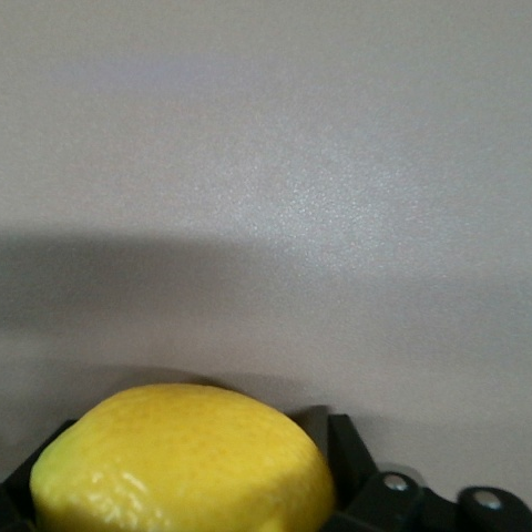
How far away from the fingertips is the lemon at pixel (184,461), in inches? about 2.3 in
